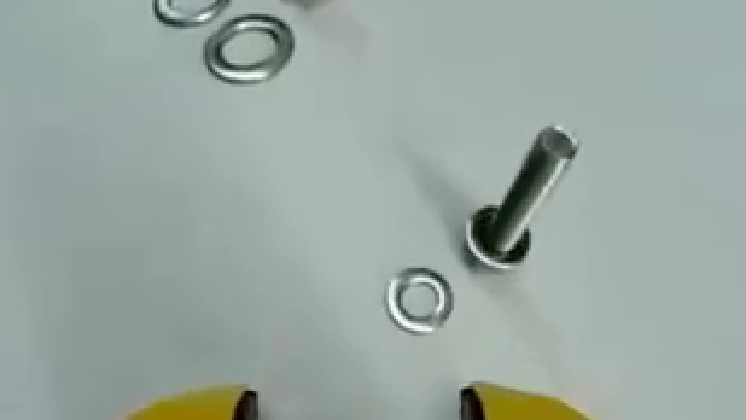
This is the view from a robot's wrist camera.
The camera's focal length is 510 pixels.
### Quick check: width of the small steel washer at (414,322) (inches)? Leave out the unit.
0.8

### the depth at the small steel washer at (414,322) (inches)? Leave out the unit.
5.6

